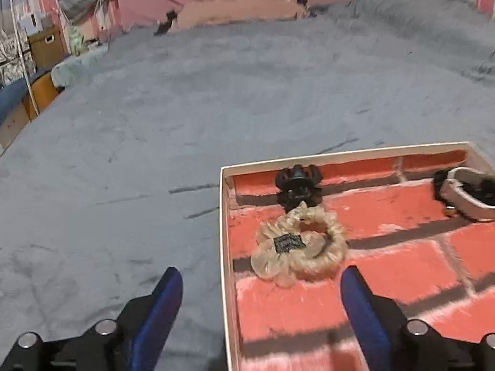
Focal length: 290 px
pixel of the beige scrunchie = (299, 244)
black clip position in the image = (299, 185)
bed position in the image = (259, 95)
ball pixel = No ball in view.
